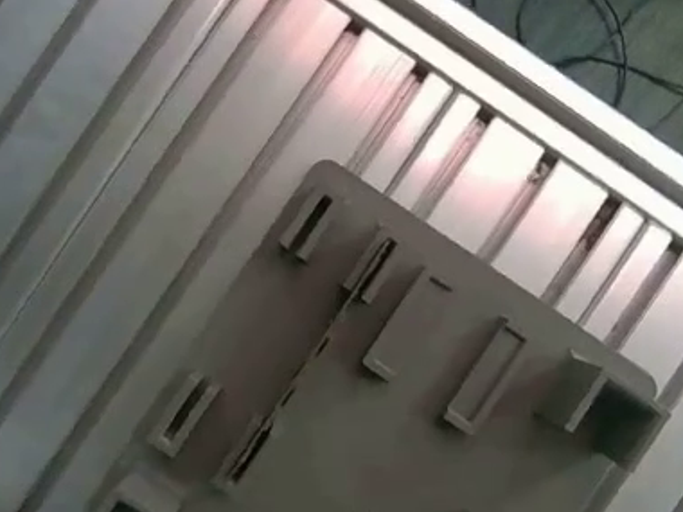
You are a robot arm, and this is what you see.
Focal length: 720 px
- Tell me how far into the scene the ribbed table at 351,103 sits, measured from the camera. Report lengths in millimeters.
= 363
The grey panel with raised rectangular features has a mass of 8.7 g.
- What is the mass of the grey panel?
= The grey panel has a mass of 8.7 g.
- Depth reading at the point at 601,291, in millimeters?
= 365
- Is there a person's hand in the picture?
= No, there isn't.
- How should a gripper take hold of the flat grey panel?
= Grip one of its raised parts gently and lift slowly, as they may be fragile.
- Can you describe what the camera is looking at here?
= A pale, ribbed surface with long parallel grooves fills most of the view, and a flat grey panel with rounded corners and several raised rectangular features lies on it. Some thin dark cables or wires show beyond the surface's edge at the top right.
